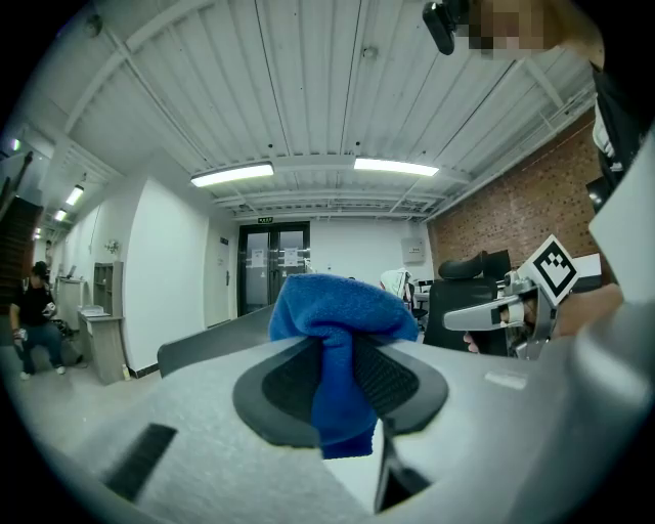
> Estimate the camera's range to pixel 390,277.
About 77.5 inches
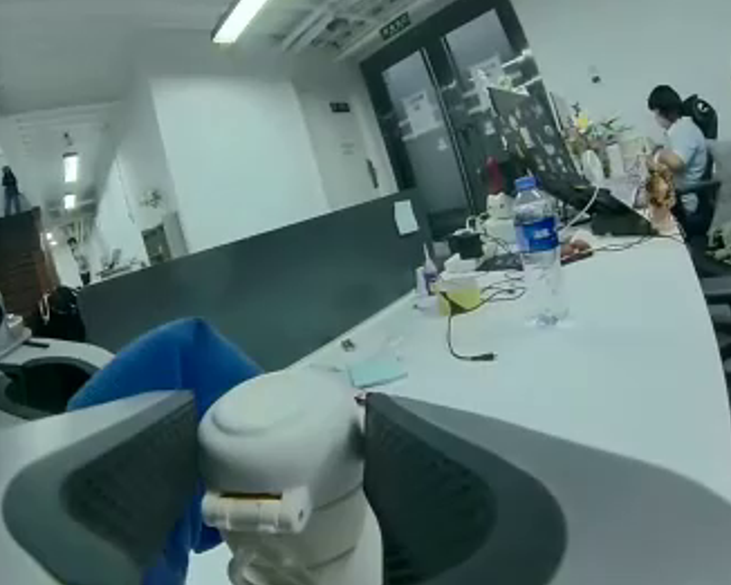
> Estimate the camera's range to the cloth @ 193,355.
About 5.0 inches
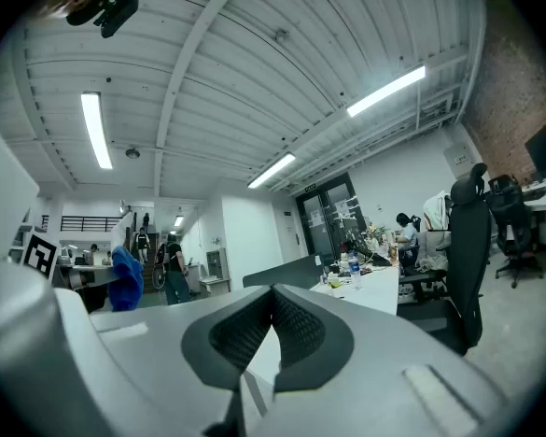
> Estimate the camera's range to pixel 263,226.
About 132.7 inches
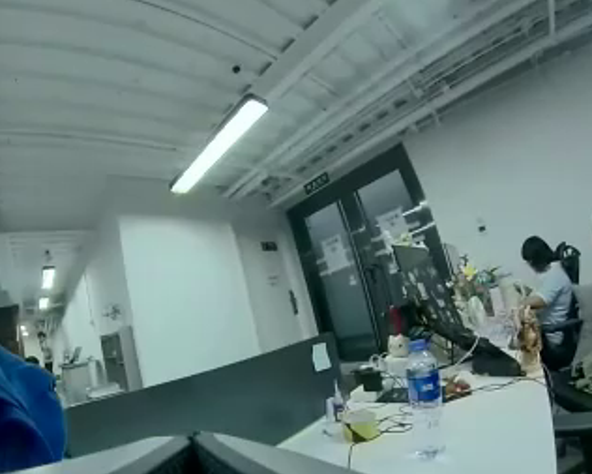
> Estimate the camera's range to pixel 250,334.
About 119.0 inches
